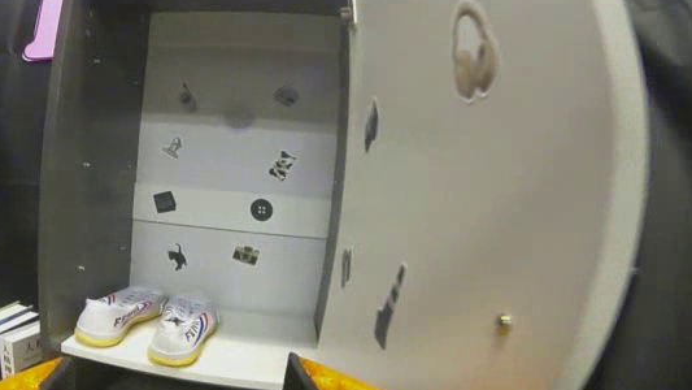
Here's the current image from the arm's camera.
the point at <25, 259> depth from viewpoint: 0.79 metres
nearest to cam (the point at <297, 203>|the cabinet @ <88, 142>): The cabinet @ <88, 142>
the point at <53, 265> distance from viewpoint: 0.41 metres
